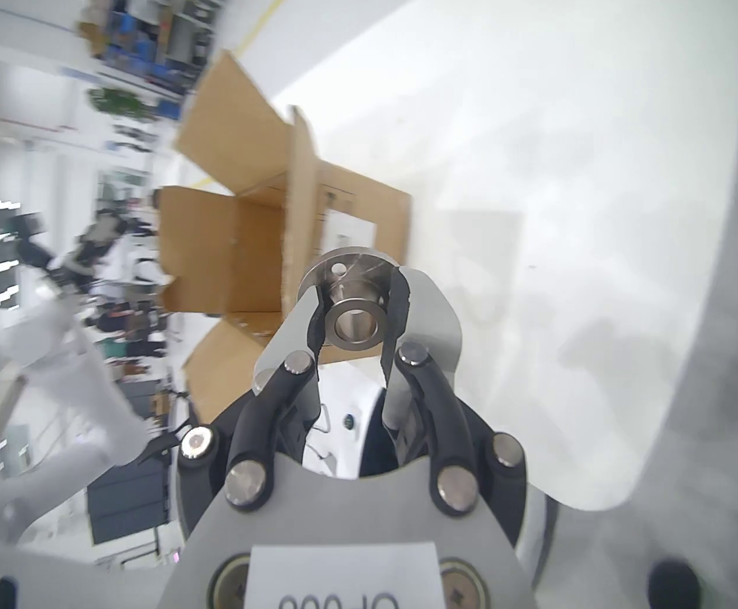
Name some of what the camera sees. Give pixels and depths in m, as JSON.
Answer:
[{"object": "metal flanged bushing", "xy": [354, 313], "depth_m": 0.128}, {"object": "box", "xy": [241, 252], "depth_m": 0.535}]

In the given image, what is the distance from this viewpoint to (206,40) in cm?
392.2

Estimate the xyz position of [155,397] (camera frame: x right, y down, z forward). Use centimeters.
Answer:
(-345.2, 151.8, 432.9)

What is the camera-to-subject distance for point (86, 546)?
3.691 metres

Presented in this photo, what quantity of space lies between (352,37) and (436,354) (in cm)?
207.1

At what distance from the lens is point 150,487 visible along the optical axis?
157.33 inches

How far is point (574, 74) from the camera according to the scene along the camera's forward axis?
0.248 m

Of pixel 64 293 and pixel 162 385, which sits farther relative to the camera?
pixel 162 385

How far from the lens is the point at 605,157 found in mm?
236

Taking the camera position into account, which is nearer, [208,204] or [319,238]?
[319,238]

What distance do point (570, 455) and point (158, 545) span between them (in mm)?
6451

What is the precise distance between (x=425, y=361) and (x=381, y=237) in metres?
0.305

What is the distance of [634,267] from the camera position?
0.739ft

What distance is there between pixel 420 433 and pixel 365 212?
12.16 inches

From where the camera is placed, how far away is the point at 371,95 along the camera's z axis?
461 millimetres

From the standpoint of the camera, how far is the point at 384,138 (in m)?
0.439

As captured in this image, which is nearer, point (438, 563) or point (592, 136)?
point (438, 563)

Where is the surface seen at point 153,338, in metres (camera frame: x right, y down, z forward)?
(-3.720, 0.604, 4.603)
